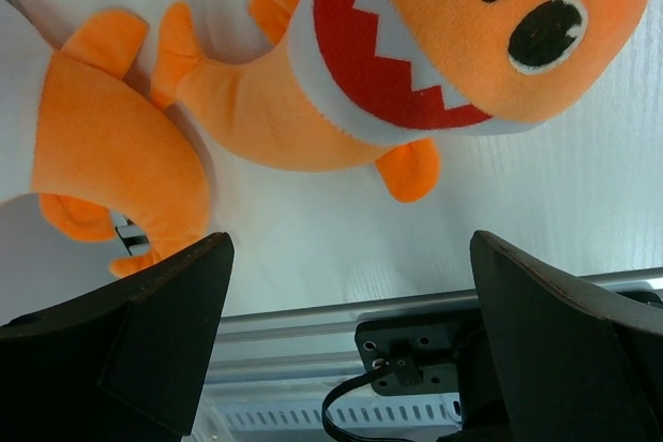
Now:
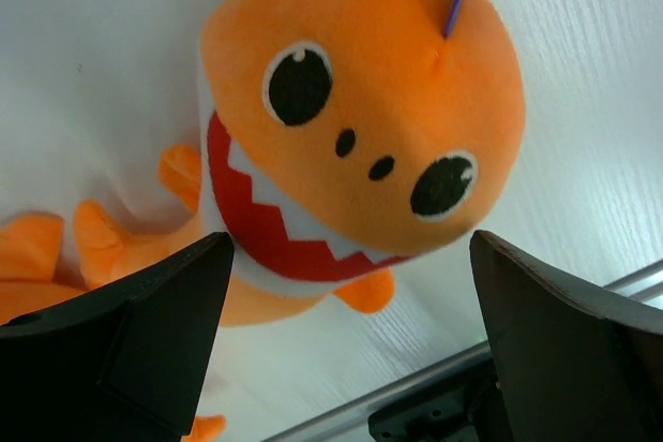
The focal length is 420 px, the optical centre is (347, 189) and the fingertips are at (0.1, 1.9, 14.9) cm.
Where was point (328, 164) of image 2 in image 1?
out of view
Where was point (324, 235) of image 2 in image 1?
[412, 55]
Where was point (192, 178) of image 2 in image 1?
[285, 7]
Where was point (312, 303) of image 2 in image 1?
[360, 160]
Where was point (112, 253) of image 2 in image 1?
[187, 64]
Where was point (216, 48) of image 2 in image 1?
out of view
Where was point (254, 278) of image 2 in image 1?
[323, 98]
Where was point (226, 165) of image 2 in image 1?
out of view
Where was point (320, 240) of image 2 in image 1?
[406, 61]
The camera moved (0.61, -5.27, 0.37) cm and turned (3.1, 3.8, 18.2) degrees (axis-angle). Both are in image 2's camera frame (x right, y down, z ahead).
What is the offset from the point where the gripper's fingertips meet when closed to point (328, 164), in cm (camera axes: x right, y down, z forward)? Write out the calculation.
Same point in image 1: out of view, so can't triangulate
Depth: about 12.0 cm
Right of the camera = (x - centre x) * depth / focal length = (328 - 347) * 12.0 / 420 = -0.5 cm
Down from the camera = (y - centre y) * depth / focal length = (164 - 189) * 12.0 / 420 = -0.7 cm
Offset = (right, down, depth) - fingertips = (-0.5, -0.7, 12.0) - (0.1, 1.9, 14.9) = (-0.6, -2.6, -2.9) cm
Would closing now pinch that exact spot? no
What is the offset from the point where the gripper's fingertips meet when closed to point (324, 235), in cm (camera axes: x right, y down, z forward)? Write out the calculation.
Same point in image 1: (412, 55)
Lens distortion: small
With the camera's turn undone = (412, 55) rotated by (-3.1, -3.8, -18.2) degrees = (343, 71)
Disparity in y = 71 - 235 = -164 px
Pixels from centre = 71 - 189 = -118 px
Depth = (focal length * move down - pixels from centre * move ahead) / disparity = (420 * (-5.27) - (-118) * 0.37) / (-164) = (-2213.4 - (-43.66)) / (-164) = -2169.74 / (-164) = 13.2 cm
Right of the camera = (x - centre x) * depth / focal length = (324 - 347) * 13.2 / 420 = -0.7 cm
Down from the camera = (y - centre y) * depth / focal length = (235 - 189) * 13.2 / 420 = 1.4 cm
Offset = (right, down, depth) - fingertips = (-0.7, 1.4, 13.2) - (0.1, 1.9, 14.9) = (-0.8, -0.5, -1.7) cm
Would closing now pinch that exact spot? maybe
